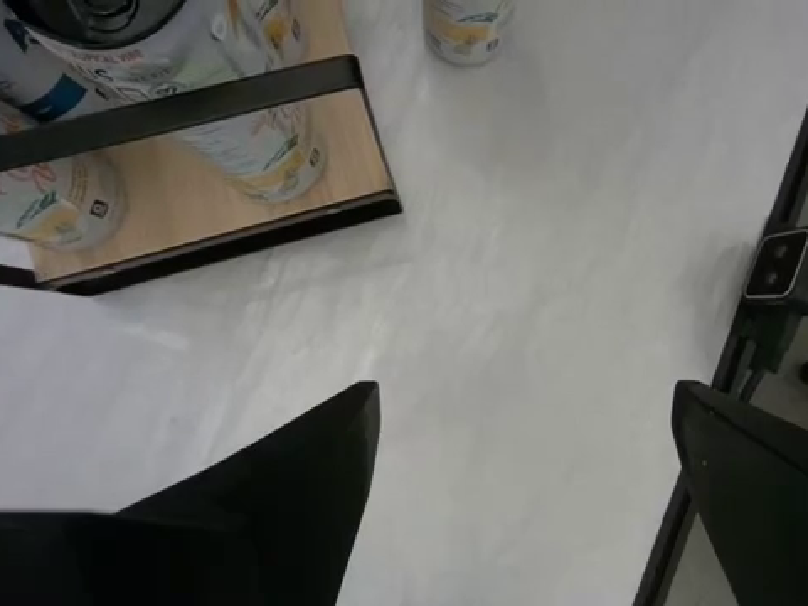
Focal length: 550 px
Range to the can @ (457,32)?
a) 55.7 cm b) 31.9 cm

b

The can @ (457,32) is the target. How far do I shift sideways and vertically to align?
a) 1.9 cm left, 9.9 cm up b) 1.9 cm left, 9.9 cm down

a

